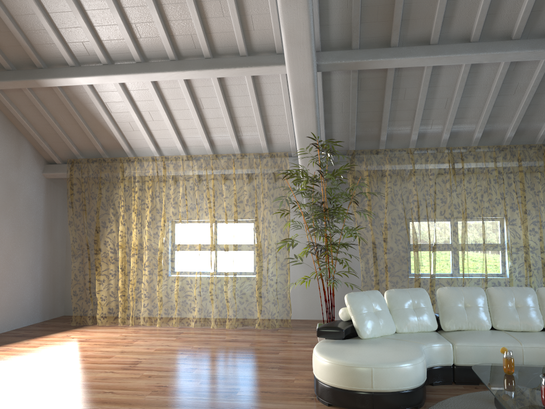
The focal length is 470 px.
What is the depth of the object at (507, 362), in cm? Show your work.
Edge pixels: (505, 347), (510, 374)
Actual span ≈ 20.4 cm
Span in the image = sqrt((510 - 505)^2 + (374 - 347)^2) = 27 px
Depth = focal length * actual span / span in the image = 470 * 20.4 / 27 = 355.1 cm
